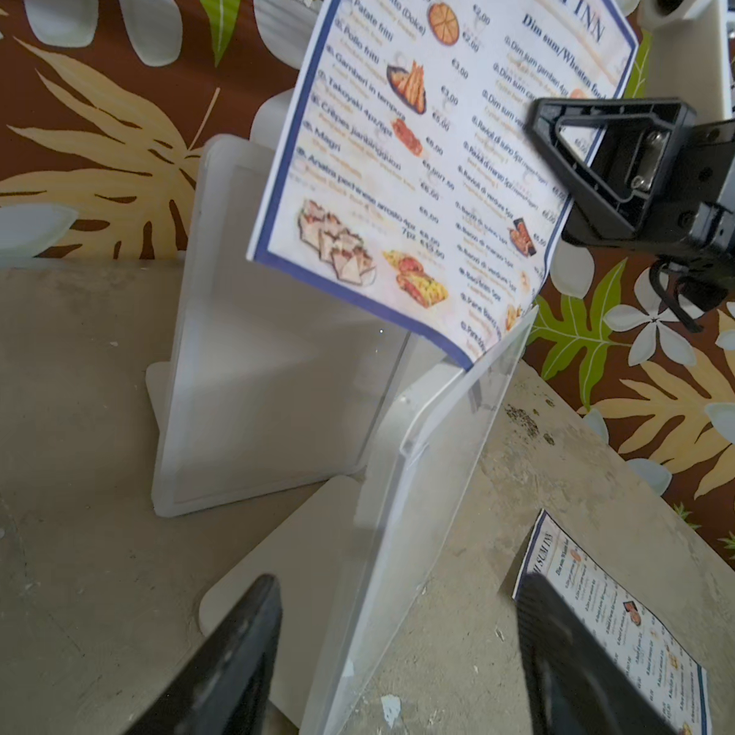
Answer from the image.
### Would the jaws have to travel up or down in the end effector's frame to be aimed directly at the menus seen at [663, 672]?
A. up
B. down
B

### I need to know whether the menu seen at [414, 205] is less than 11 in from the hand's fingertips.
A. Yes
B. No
A

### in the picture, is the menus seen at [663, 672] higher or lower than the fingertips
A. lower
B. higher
A

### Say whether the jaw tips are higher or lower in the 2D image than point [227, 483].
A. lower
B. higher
A

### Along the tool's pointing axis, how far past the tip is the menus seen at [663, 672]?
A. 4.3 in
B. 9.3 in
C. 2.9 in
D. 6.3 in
D

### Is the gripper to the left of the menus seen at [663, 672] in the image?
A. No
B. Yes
B

